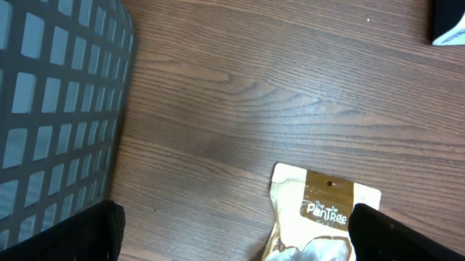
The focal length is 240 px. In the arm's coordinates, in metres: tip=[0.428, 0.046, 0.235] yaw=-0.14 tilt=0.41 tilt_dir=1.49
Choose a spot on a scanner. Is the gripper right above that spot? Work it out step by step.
Scanner: at (450, 29)
Where the gripper would land: (237, 146)
Gap right in the picture ~ 0.250 m
Gap up in the picture ~ 0.146 m
Picture right, in the arm's axes = (cos(yaw), sin(yaw)) = (cos(-0.14), sin(-0.14)) = (0.990, -0.140)
Picture up, in the arm's axes = (-sin(yaw), cos(yaw)) = (0.140, 0.990)
Move = gap right * picture right + gap up * picture up = 0.250 * (0.990, -0.140) + 0.146 * (0.140, 0.990) = (0.268, 0.110) m
Target = tip + move = (0.428, 0.046) + (0.268, 0.110) = (0.696, 0.156) m
Length of the move = sqrt(0.268**2 + 0.110**2) = 0.290 m
Lined up (within 0.02 m)? 0.290 >= 0.02, so no
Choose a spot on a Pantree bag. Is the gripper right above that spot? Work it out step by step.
Pantree bag: at (328, 206)
Where the gripper would land: (237, 146)
Gap right in the picture ~ 0.119 m
Gap up in the picture ~ -0.075 m
Picture right, in the arm's axes = (cos(yaw), sin(yaw)) = (cos(-0.14), sin(-0.14)) = (0.990, -0.140)
Picture up, in the arm's axes = (-sin(yaw), cos(yaw)) = (0.140, 0.990)
Move = gap right * picture right + gap up * picture up = 0.119 * (0.990, -0.140) + (-0.075) * (0.140, 0.990) = (0.107, -0.091) m
Target = tip + move = (0.428, 0.046) + (0.107, -0.091) = (0.535, -0.045) m
Length of the move = sqrt(0.107**2 + (-0.091)**2) = 0.140 m
Lined up (within 0.02 m)? 0.140 >= 0.02, so no
